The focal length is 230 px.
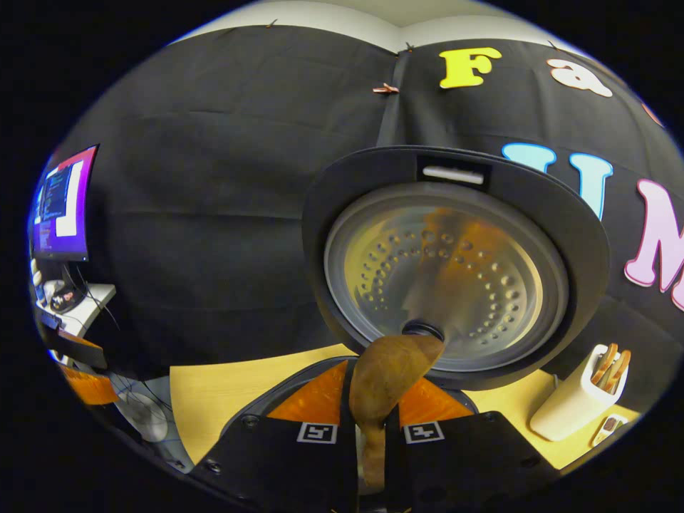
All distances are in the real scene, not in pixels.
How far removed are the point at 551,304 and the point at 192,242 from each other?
2.940 feet

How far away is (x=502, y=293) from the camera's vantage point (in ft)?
0.394

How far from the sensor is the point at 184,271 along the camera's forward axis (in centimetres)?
69.5

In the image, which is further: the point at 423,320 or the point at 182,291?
the point at 182,291

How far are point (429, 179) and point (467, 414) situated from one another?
127 mm

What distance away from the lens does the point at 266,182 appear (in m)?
0.753

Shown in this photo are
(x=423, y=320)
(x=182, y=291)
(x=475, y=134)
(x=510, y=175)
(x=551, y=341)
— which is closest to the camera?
(x=510, y=175)

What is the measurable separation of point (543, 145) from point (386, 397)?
2.392 feet

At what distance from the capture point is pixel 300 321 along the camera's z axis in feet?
3.374

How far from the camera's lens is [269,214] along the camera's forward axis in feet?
2.646

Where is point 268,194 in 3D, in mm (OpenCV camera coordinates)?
(-272, -255, 774)

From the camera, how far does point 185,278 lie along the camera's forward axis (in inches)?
27.77

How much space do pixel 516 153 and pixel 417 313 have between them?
0.630m

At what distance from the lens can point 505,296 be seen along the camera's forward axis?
120 millimetres

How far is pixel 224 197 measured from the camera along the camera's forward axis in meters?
0.698

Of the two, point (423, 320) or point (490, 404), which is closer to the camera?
point (423, 320)

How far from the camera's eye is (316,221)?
0.168 metres

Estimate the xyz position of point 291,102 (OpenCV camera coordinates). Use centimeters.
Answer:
(-21.1, -64.9, 65.2)

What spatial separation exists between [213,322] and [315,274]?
0.844 m

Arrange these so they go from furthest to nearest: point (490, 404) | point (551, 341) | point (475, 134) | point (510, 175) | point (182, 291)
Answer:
point (182, 291) > point (475, 134) > point (490, 404) > point (551, 341) > point (510, 175)

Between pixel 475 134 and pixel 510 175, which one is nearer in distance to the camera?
pixel 510 175

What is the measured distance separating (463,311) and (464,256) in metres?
0.052

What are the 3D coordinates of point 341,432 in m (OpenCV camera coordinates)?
(-0.003, 0.076, 0.062)
